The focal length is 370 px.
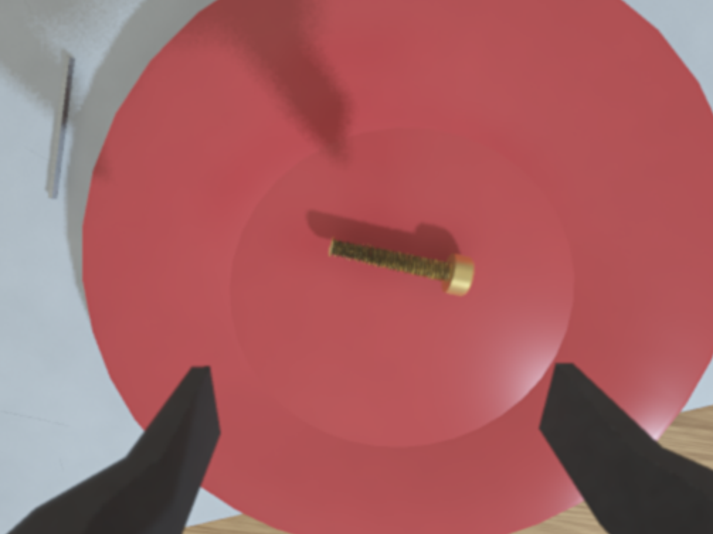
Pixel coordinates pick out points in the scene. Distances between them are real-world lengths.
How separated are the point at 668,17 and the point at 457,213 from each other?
0.306 ft

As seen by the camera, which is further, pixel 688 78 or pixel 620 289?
pixel 620 289

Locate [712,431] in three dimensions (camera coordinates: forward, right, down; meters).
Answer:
(0.176, 0.168, 0.078)

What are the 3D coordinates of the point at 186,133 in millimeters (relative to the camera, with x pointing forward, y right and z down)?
(128, -58, -46)

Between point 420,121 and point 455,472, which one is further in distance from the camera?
point 455,472

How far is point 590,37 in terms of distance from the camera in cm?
11.6

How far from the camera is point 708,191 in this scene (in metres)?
0.13

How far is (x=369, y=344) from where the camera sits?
0.16 meters

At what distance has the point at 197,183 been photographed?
135mm

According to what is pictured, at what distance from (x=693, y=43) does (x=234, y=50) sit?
0.15m

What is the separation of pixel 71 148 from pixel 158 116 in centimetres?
4.6

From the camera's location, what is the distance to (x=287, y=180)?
0.14m

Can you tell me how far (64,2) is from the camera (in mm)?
128

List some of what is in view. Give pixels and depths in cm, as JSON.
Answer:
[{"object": "plate", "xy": [424, 166], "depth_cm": 13.7}, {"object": "bolt", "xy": [448, 272], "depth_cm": 13.8}]

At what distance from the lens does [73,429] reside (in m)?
0.18

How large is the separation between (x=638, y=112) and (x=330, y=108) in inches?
4.01

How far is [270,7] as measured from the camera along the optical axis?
115 mm

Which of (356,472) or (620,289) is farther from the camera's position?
(356,472)
